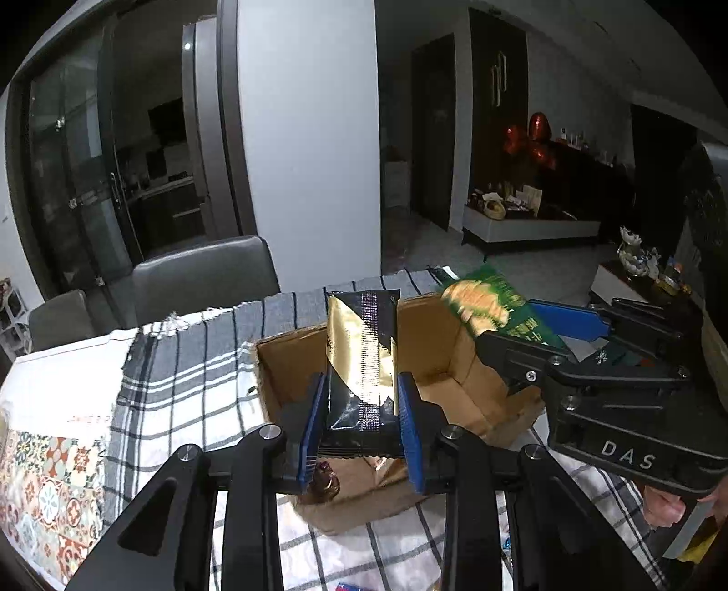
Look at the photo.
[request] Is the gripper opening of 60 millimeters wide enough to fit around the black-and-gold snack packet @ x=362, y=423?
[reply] Yep
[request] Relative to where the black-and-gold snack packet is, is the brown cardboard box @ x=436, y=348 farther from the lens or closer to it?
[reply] Farther
